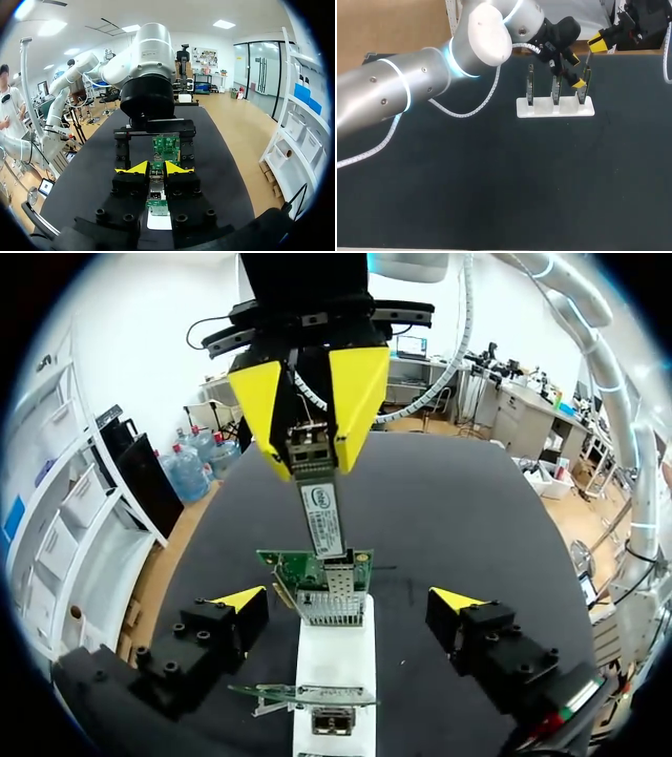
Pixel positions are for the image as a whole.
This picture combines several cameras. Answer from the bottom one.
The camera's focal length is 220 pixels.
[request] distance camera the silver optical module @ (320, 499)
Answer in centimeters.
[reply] That's 8.8 cm.
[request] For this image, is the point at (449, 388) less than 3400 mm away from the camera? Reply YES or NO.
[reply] YES
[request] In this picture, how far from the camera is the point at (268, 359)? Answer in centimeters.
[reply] I'd estimate 8.3 cm.
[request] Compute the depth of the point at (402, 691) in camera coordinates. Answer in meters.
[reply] Depth: 0.164 m.
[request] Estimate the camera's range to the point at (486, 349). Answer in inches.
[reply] The depth is 69.5 in.
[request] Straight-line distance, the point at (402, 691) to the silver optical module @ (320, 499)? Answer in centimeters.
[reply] 21.5 cm or so.
